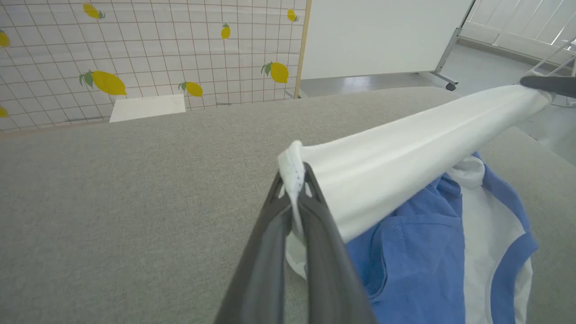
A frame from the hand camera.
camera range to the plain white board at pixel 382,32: 116 cm
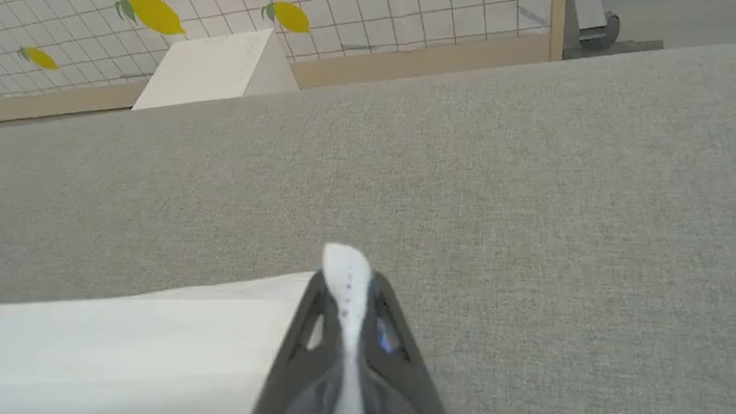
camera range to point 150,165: 38 cm
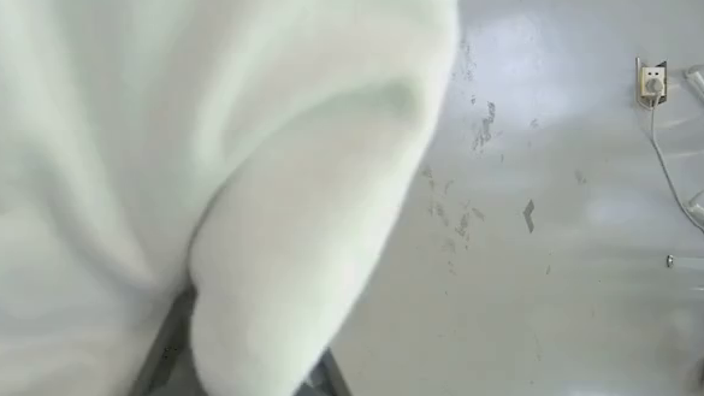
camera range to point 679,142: 188 cm
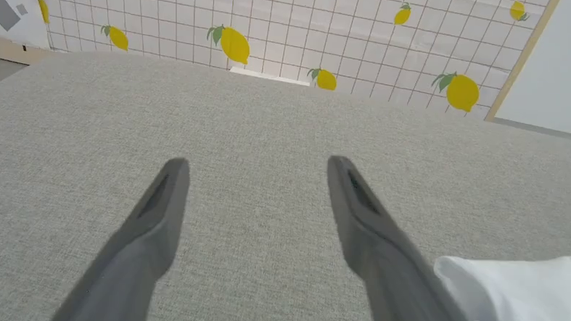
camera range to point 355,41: 88 cm
